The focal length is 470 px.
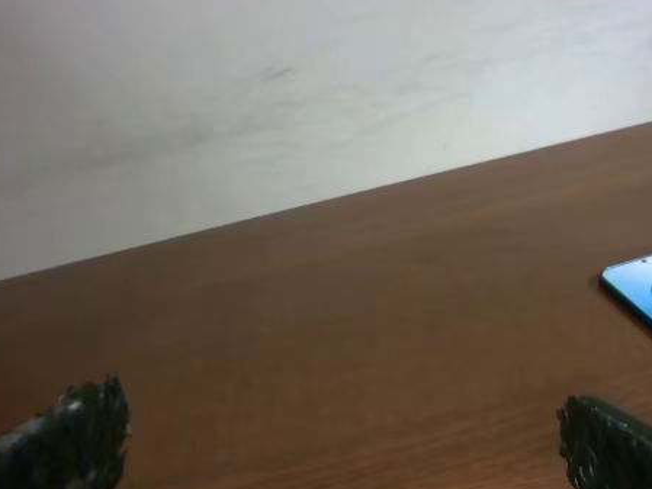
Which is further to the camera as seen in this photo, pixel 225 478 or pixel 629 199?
pixel 629 199

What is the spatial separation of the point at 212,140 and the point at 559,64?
43.2 cm

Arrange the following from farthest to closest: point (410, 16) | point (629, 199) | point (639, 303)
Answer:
point (410, 16)
point (629, 199)
point (639, 303)

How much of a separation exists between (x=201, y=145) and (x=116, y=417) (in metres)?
0.535

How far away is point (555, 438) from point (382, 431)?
101mm

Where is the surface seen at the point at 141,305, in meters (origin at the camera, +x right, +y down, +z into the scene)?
(-0.197, 0.066, 0.517)

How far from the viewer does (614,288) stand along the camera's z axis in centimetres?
33.7

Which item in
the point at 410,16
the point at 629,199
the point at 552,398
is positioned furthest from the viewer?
the point at 410,16

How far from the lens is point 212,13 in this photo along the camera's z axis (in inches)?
20.67

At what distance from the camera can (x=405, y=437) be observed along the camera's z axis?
28.5cm

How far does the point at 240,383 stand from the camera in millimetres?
367

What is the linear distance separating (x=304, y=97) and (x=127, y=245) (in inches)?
12.48

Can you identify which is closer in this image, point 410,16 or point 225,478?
point 225,478

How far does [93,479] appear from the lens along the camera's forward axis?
9.0cm

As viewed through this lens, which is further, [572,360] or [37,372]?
[37,372]

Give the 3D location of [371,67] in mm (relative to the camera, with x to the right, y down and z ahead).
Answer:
(53, -207, 552)

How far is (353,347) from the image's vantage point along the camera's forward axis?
36.9 centimetres

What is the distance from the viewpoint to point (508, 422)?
0.273 meters

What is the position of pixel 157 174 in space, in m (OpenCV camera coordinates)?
(-0.212, -0.088, 0.612)

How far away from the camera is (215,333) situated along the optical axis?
435 millimetres

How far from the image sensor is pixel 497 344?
1.080 ft

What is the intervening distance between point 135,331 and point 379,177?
1.125 feet

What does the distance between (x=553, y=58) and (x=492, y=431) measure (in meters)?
0.467
